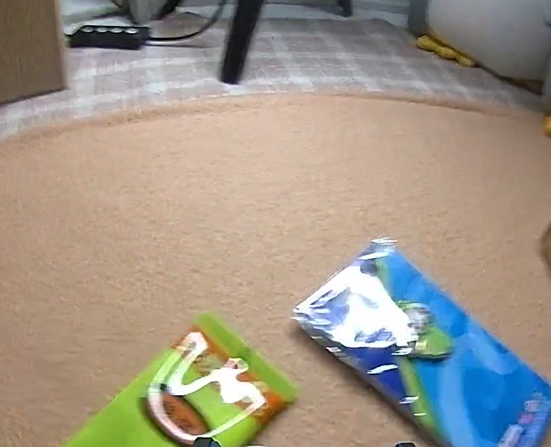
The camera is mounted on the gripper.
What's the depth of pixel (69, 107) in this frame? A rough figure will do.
That's 0.28 m.

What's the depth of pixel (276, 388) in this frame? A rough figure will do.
That's 0.16 m.

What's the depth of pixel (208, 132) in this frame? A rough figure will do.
That's 0.26 m.

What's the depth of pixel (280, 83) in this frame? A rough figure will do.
That's 0.31 m.

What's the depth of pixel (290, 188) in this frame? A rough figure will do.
That's 0.23 m.

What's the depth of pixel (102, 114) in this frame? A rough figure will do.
That's 0.27 m.

